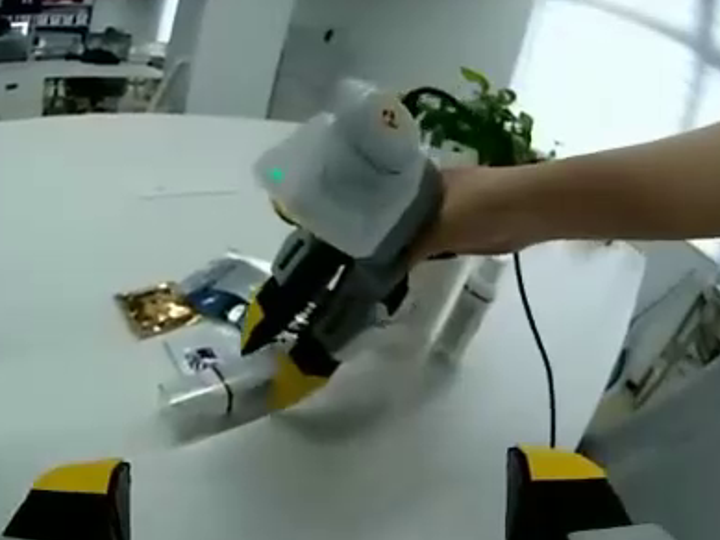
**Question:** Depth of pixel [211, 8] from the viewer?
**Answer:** 7.3 ft.

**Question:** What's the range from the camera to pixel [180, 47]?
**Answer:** 8.1 ft.

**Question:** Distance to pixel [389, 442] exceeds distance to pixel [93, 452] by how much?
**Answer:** 0.3 ft.

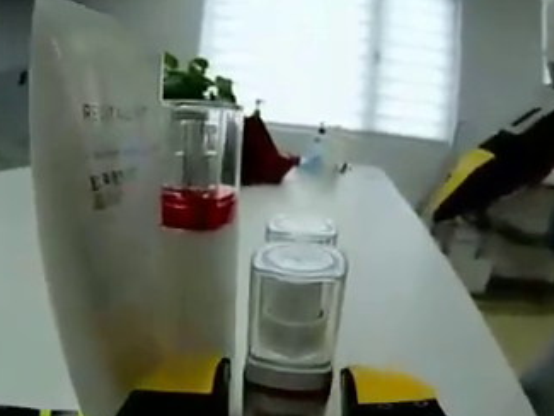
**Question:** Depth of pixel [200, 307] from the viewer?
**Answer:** 0.5 ft.

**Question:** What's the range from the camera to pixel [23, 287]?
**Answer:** 0.9 ft.

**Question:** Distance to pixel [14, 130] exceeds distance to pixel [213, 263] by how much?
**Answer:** 8.2 ft.

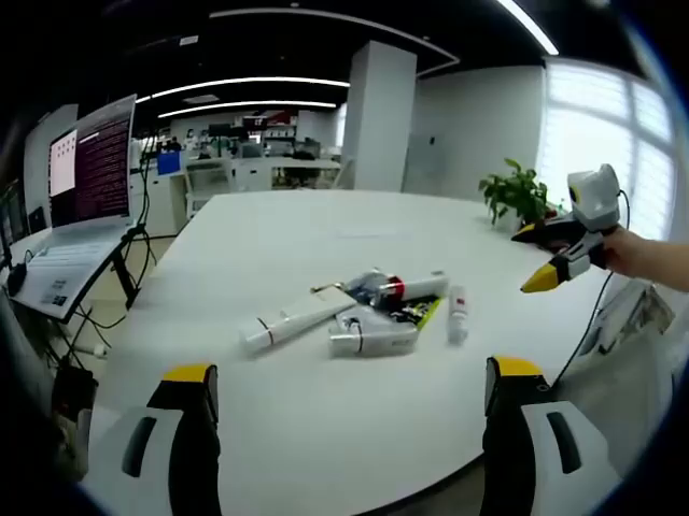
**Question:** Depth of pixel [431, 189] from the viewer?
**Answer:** 11.0 ft.

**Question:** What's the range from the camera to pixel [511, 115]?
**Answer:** 5.9 ft.

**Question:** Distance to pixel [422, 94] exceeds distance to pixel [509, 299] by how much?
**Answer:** 8.7 ft.

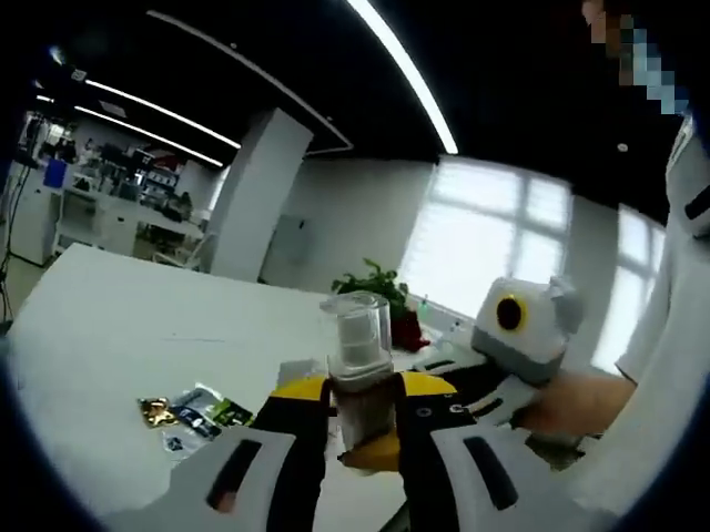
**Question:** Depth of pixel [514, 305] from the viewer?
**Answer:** 0.4 ft.

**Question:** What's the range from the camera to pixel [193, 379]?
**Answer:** 1.1 ft.

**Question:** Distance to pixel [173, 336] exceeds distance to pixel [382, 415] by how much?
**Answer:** 1.1 ft.

